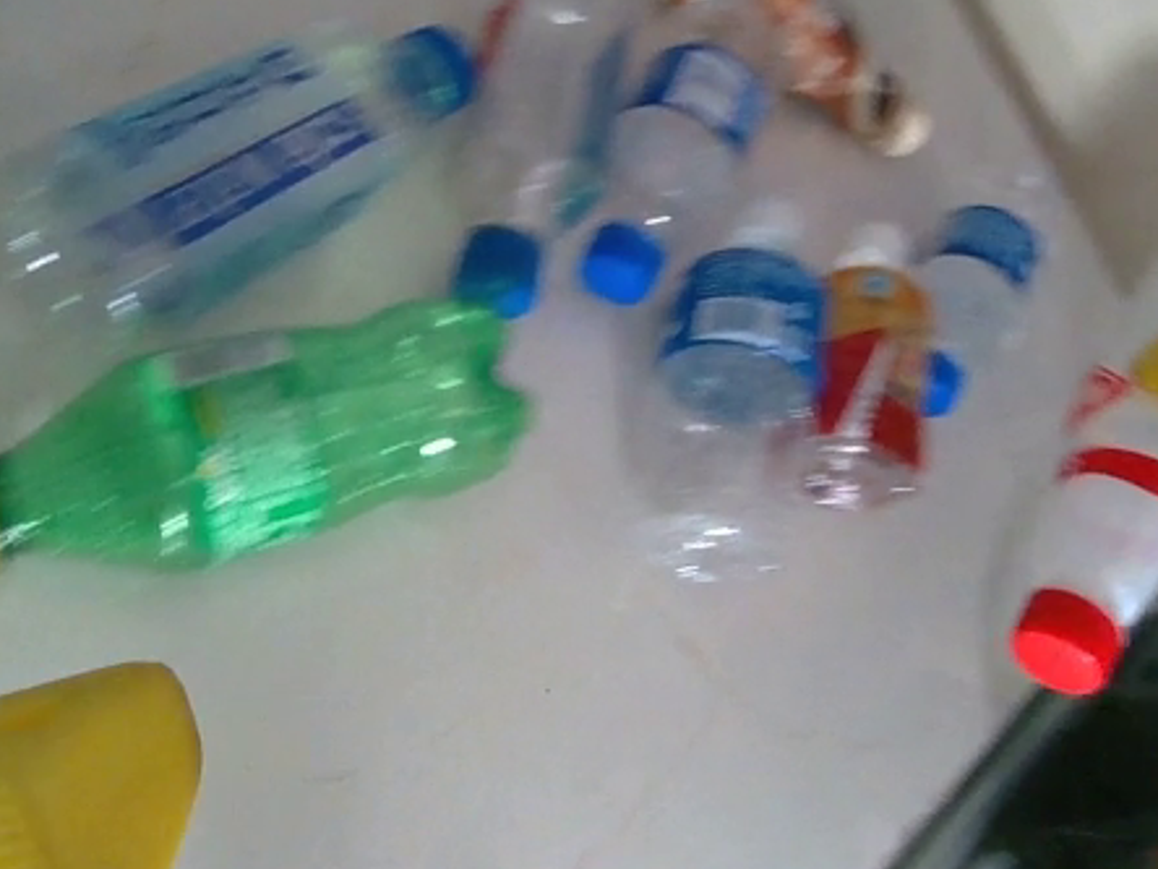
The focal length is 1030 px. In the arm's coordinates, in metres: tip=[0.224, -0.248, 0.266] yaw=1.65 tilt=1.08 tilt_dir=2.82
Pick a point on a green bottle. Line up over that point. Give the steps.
Green bottle: pixel (220, 450)
Spot straight below the gripper: (160, 828)
Offset right in the picture ≈ -0.015 m (measured parallel to the ground, though from here the point appears right of the landing spot)
Offset up in the picture ≈ 0.084 m
Picture right, in the arm's axes = (cos(yaw), sin(yaw)) = (cos(1.65), sin(1.65)) = (-0.079, 0.997)
Picture up, in the arm's axes = (-sin(yaw), cos(yaw)) = (-0.997, -0.079)
Move = offset right · picture right + offset up · picture up = -0.015 · (-0.079, 0.997) + 0.084 · (-0.997, -0.079) = (-0.083, -0.022) m
Goal = tip + move = (0.224, -0.248) + (-0.083, -0.022) = (0.141, -0.270) m
Distance to move = √((-0.083)² + (-0.022)²) = 0.086 m
Already lined up (within 0.02 m)? 0.086 ≥ 0.02, so no
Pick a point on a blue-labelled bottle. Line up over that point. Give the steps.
Blue-labelled bottle: pixel (144, 215)
Spot straight below the gripper: (160, 828)
Offset right in the picture ≈ -0.047 m
Offset up in the picture ≈ 0.143 m
Picture right, in the arm's axes = (cos(yaw), sin(yaw)) = (cos(1.65), sin(1.65)) = (-0.079, 0.997)
Picture up, in the arm's axes = (-sin(yaw), cos(yaw)) = (-0.997, -0.079)
Move = offset right · picture right + offset up · picture up = -0.047 · (-0.079, 0.997) + 0.143 · (-0.997, -0.079) = (-0.139, -0.058) m
Goal = tip + move = (0.224, -0.248) + (-0.139, -0.058) = (0.085, -0.306) m
Distance to move = √((-0.139)² + (-0.058)²) = 0.151 m
Already lined up (within 0.02 m)? 0.151 ≥ 0.02, so no
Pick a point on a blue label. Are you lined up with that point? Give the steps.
Blue label: pixel (695, 79)
Spot straight below the gripper: (160, 828)
Offset right in the picture ≈ 0.130 m
Offset up in the picture ≈ 0.278 m
Picture right, in the arm's axes = (cos(yaw), sin(yaw)) = (cos(1.65), sin(1.65)) = (-0.079, 0.997)
Picture up, in the arm's axes = (-sin(yaw), cos(yaw)) = (-0.997, -0.079)
Move = offset right · picture right + offset up · picture up = 0.130 · (-0.079, 0.997) + 0.278 · (-0.997, -0.079) = (-0.287, 0.108) m
Goal = tip + move = (0.224, -0.248) + (-0.287, 0.108) = (-0.063, -0.140) m
Distance to move = √((-0.287)² + 0.108²) = 0.307 m
Lined up (within 0.02 m)? 0.307 ≥ 0.02, so no
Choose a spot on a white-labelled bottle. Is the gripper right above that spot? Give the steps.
White-labelled bottle: pixel (1146, 476)
Spot straight below the gripper: (160, 828)
Offset right in the picture ≈ 0.248 m
Offset up in the picture ≈ 0.104 m
Picture right, in the arm's axes = (cos(yaw), sin(yaw)) = (cos(1.65), sin(1.65)) = (-0.079, 0.997)
Picture up, in the arm's axes = (-sin(yaw), cos(yaw)) = (-0.997, -0.079)
Move = offset right · picture right + offset up · picture up = 0.248 · (-0.079, 0.997) + 0.104 · (-0.997, -0.079) = (-0.123, 0.239) m
Goal = tip + move = (0.224, -0.248) + (-0.123, 0.239) = (0.101, -0.009) m
Distance to move = √((-0.123)² + 0.239²) = 0.269 m
Lined up (within 0.02 m)? 0.269 ≥ 0.02, so no
